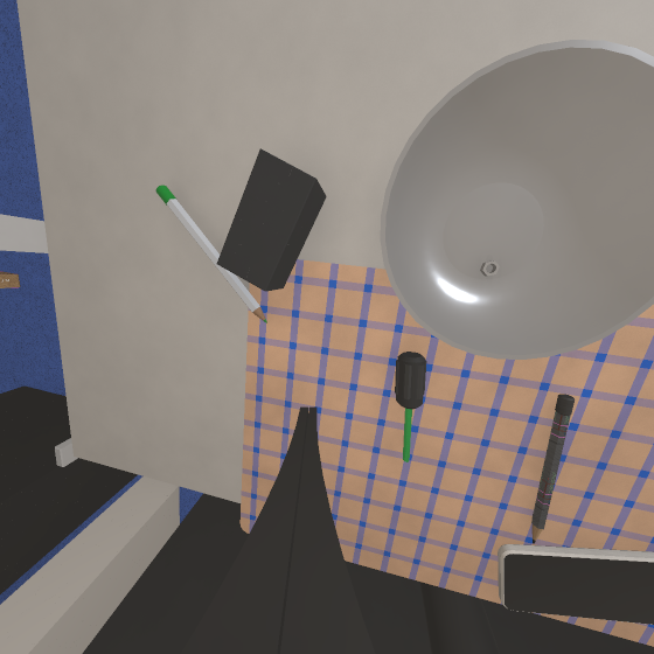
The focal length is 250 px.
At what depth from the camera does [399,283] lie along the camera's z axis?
158mm

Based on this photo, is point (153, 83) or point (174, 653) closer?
point (153, 83)

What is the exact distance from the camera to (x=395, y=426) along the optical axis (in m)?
0.222

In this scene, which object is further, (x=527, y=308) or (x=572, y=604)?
(x=572, y=604)

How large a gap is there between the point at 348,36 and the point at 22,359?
2.442 metres

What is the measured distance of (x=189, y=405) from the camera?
0.257 metres

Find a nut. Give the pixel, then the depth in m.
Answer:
(494, 268), 0.176 m

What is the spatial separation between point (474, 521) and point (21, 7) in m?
0.585

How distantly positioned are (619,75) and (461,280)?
0.116 m

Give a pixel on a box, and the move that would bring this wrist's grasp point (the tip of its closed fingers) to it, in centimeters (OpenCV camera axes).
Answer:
(271, 222), offset (-2.8, -11.1, 4.3)

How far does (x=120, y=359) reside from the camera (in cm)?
25.9

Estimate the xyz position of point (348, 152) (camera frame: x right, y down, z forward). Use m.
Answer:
(0.016, -0.130, 0.183)

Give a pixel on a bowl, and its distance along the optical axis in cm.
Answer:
(529,203), 16.7 cm

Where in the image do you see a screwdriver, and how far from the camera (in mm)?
(409, 390), 190 mm

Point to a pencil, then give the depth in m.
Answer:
(209, 250), 0.207 m

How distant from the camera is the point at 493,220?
17.3 cm

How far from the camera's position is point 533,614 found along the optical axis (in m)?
0.495

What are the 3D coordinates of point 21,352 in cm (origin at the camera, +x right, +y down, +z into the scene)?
(-193.4, 15.9, 156.5)

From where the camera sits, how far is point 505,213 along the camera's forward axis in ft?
0.560

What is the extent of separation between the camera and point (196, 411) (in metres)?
0.257

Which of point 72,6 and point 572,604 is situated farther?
point 572,604

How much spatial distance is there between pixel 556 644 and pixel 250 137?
0.920 m

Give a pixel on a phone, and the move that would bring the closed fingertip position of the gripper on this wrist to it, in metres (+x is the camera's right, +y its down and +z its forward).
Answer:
(577, 582), offset (0.227, 0.180, 0.095)
